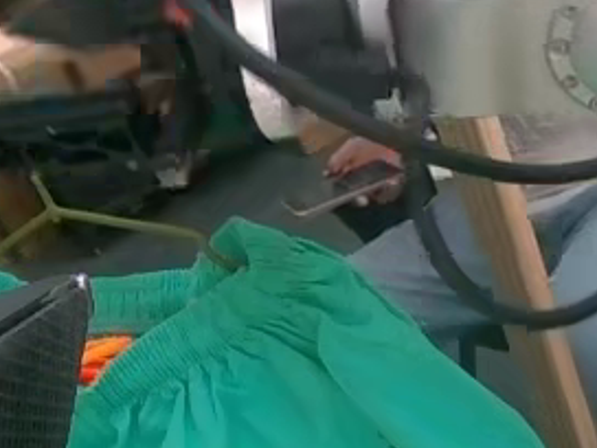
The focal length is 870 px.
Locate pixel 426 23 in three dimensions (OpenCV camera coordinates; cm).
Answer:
(4.1, -6.4, 27.5)

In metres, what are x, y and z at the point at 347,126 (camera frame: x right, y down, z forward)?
(0.015, -0.030, 0.270)

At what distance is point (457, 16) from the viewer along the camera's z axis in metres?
0.27

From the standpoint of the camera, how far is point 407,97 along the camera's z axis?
0.29 m

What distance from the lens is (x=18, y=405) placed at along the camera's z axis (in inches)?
3.26

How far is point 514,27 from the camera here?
0.26 meters

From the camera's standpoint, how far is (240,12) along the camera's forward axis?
0.937 feet

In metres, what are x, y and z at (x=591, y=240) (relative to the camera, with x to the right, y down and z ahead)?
(0.333, 0.019, 0.979)

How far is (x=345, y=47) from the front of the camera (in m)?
0.29

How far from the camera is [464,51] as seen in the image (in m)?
0.27

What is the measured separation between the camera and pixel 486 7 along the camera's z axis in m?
0.26

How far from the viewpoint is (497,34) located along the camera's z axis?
0.27m
